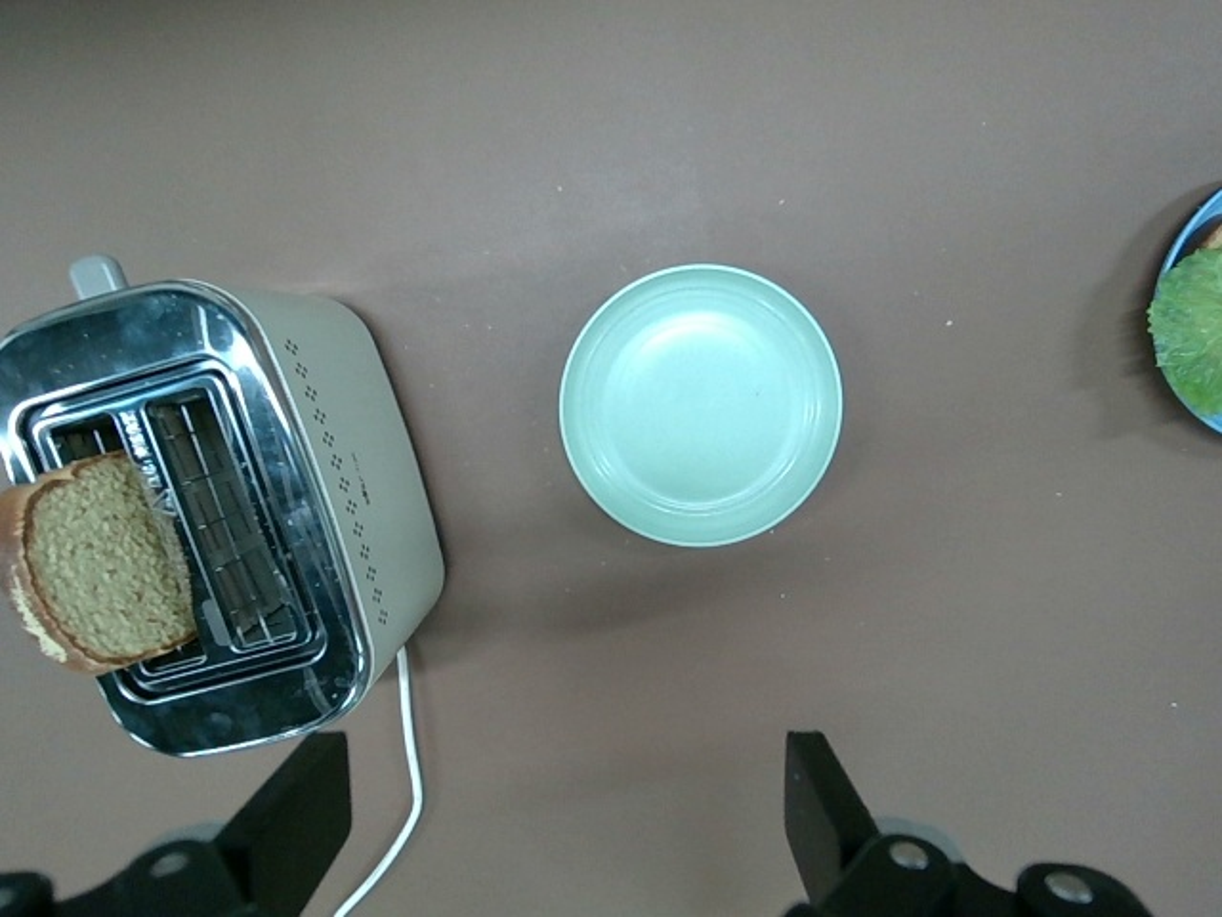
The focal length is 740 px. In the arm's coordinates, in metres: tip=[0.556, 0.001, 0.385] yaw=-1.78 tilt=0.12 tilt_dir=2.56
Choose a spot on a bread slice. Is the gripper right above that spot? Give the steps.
Bread slice: pixel (96, 577)
Going straight down, the gripper lands at: (625, 446)
Offset right in the image ~ -0.255 m
Offset up in the image ~ -0.027 m
Image right, in the arm's axes = (cos(yaw), sin(yaw)) = (cos(-1.78), sin(-1.78)) = (-0.208, -0.978)
Image up, in the arm's axes = (-sin(yaw), cos(yaw)) = (0.978, -0.208)
Move = offset right * image right + offset up * image up = -0.255 * (-0.208, -0.978) + (-0.027) * (0.978, -0.208) = (0.027, 0.255) m
Goal = tip + move = (0.556, 0.001) + (0.027, 0.255) = (0.583, 0.256) m
Length of the move = sqrt(0.027**2 + 0.255**2) = 0.256 m
Lined up (within 0.02 m)? 0.256 >= 0.02, so no
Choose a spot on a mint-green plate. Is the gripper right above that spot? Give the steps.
Mint-green plate: pixel (701, 402)
Going straight down, the gripper lands at: (625, 446)
Offset right in the image ~ 0.056 m
Offset up in the image ~ 0.031 m
Image right, in the arm's axes = (cos(yaw), sin(yaw)) = (cos(-1.78), sin(-1.78)) = (-0.208, -0.978)
Image up, in the arm's axes = (-sin(yaw), cos(yaw)) = (0.978, -0.208)
Move = offset right * image right + offset up * image up = 0.056 * (-0.208, -0.978) + 0.031 * (0.978, -0.208) = (0.019, -0.061) m
Goal = tip + move = (0.556, 0.001) + (0.019, -0.061) = (0.575, -0.060) m
Length of the move = sqrt(0.019**2 + (-0.061)**2) = 0.064 m
Lined up (within 0.02 m)? 0.064 >= 0.02, so no
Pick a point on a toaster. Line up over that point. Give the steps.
Toaster: pixel (249, 400)
Going straight down, the gripper lands at: (625, 446)
Offset right in the image ~ -0.181 m
Offset up in the image ~ 0.057 m
Image right, in the arm's axes = (cos(yaw), sin(yaw)) = (cos(-1.78), sin(-1.78)) = (-0.208, -0.978)
Image up, in the arm's axes = (-sin(yaw), cos(yaw)) = (0.978, -0.208)
Move = offset right * image right + offset up * image up = -0.181 * (-0.208, -0.978) + 0.057 * (0.978, -0.208) = (0.093, 0.165) m
Goal = tip + move = (0.556, 0.001) + (0.093, 0.165) = (0.649, 0.166) m
Length of the move = sqrt(0.093**2 + 0.165**2) = 0.189 m
Lined up before the move (within 0.02 m)? 0.189 >= 0.02, so no
